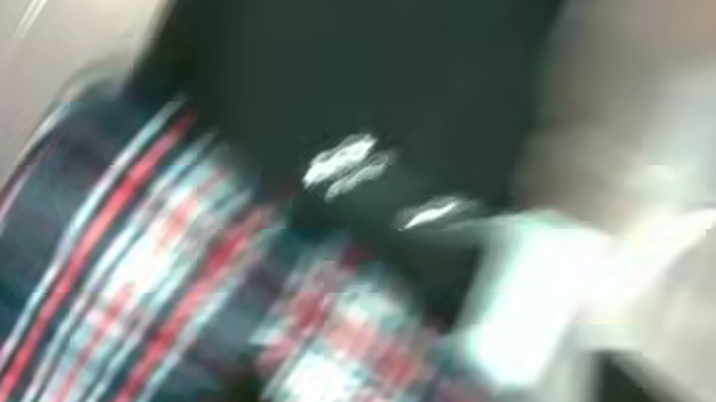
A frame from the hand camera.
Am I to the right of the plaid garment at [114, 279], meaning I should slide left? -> Yes
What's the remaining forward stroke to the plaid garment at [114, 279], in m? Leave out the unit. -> 0.124
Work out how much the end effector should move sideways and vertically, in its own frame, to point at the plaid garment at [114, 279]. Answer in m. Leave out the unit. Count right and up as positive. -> -0.125, -0.077
